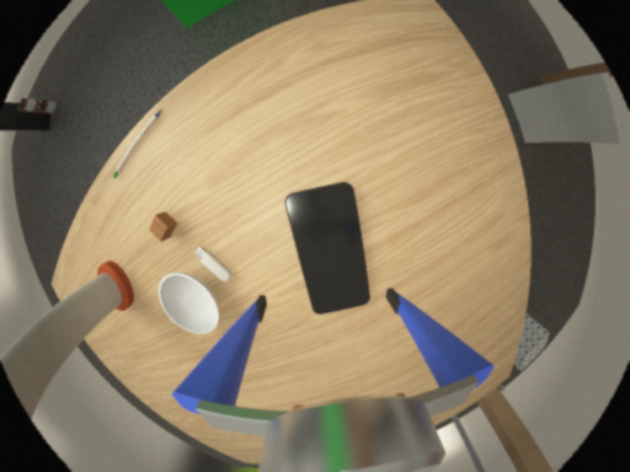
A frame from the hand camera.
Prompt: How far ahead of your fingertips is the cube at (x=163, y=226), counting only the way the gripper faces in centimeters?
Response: approximately 6.0 centimeters

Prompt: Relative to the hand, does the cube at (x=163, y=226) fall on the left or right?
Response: left

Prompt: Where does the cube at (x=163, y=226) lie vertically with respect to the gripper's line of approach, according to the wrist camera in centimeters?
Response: up: 4.7 centimeters

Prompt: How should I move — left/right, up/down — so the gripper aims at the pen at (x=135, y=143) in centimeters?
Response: left: 24.4 centimeters / up: 15.8 centimeters

